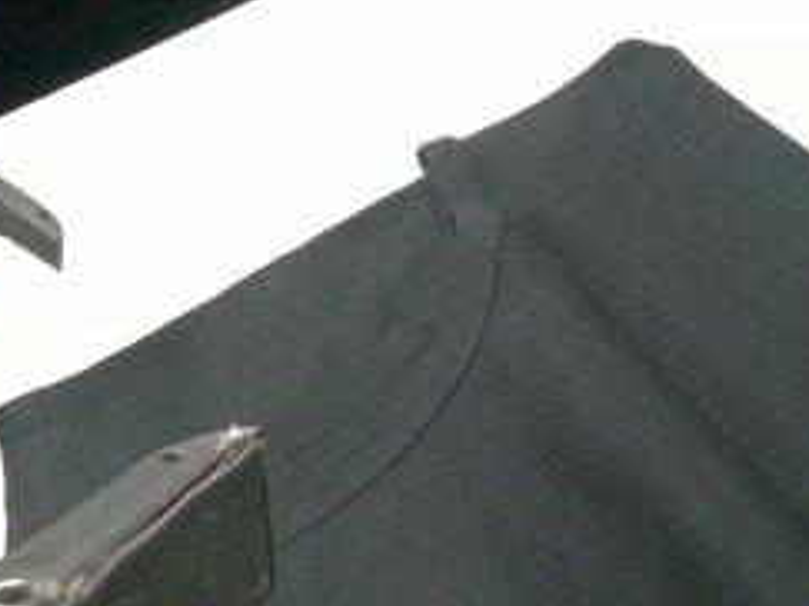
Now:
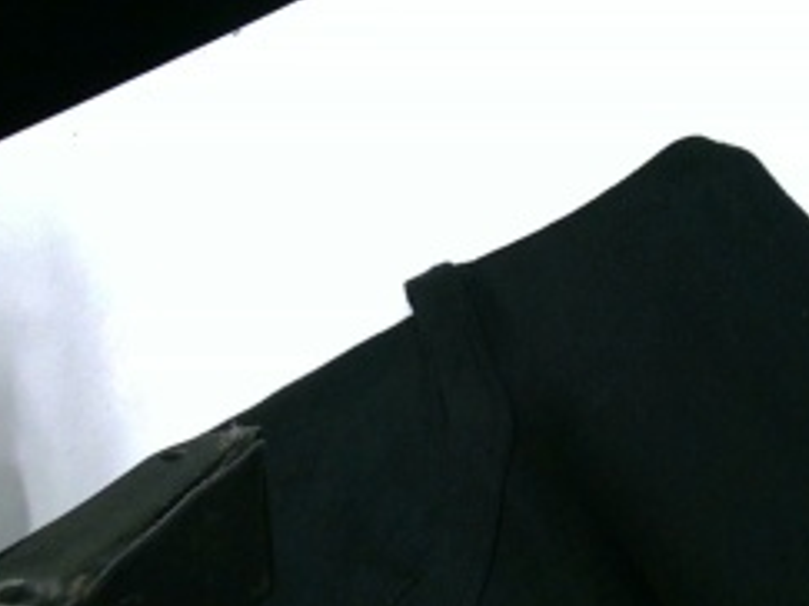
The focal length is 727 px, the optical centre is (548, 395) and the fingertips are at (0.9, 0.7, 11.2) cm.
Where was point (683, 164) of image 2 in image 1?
[627, 58]
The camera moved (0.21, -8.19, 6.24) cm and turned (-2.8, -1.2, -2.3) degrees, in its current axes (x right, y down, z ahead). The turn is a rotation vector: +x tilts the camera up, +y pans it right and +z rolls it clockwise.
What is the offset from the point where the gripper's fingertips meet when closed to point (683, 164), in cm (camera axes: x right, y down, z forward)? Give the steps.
Same point in image 1: (627, 58)
Lens distortion: small
Without the rotation = (627, 58) rotated by (2.8, 1.2, 2.3) degrees = (659, 17)
Shift in y = 17 - 164 = -147 px
Pixels from centre = 17 - 395 = -378 px
Depth = (focal length * move down - pixels from centre * move ahead) / shift = (727 * (-8.19) - (-378) * 6.24) / (-147) = (-5954.13 - (-2358.72)) / (-147) = -3595.41 / (-147) = 24.5 cm
Right of the camera = (x - centre x) * depth / focal length = (683 - 548) * 24.5 / 727 = 4.5 cm
Down from the camera = (y - centre y) * depth / focal length = (164 - 395) * 24.5 / 727 = -7.8 cm
Offset = (right, down, depth) - fingertips = (4.5, -7.8, 24.5) - (0.9, 0.7, 11.2) = (3.6, -8.5, 13.3) cm
Between the fingers? no
